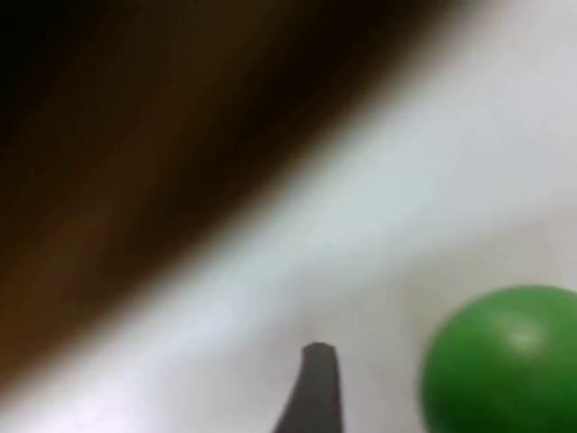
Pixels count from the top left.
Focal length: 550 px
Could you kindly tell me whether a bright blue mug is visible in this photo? No, there is no bright blue mug in view.
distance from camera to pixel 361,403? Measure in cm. approx. 12.9 cm
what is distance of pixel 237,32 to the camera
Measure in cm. approx. 13.3 cm
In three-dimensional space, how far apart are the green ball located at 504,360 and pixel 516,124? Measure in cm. approx. 5.9 cm
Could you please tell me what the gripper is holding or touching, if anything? Nothing that can be clearly seen
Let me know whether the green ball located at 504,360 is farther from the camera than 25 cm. no
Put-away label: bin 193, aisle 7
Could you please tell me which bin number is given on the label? The label gives bin 193.
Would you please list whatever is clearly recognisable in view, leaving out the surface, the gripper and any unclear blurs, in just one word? Ball
